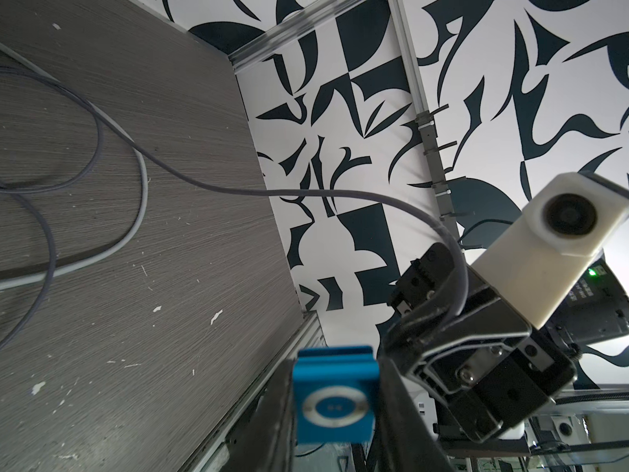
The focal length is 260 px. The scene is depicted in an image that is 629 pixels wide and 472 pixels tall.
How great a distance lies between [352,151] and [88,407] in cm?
66.2

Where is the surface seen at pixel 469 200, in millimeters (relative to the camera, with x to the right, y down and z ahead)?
(381, -81, 619)

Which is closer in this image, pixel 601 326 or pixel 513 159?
pixel 601 326

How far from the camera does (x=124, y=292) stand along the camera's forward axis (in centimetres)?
38.2

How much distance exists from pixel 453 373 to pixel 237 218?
1.813 ft

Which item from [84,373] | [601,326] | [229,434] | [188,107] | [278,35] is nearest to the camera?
[601,326]

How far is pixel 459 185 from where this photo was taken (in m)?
0.62

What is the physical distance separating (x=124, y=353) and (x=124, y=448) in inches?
4.08

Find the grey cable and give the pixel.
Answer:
(233, 188)

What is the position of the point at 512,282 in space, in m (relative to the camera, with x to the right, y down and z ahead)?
(0.109, 0.024, 0.139)

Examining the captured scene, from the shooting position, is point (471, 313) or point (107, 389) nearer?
point (471, 313)

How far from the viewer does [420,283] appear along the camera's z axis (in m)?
0.19

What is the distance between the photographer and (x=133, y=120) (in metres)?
0.44

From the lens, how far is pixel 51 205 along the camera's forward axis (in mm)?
331

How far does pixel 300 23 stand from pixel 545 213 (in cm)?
77.3

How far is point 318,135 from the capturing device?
0.73 metres

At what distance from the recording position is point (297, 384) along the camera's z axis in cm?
7.2

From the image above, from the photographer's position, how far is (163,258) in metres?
0.44
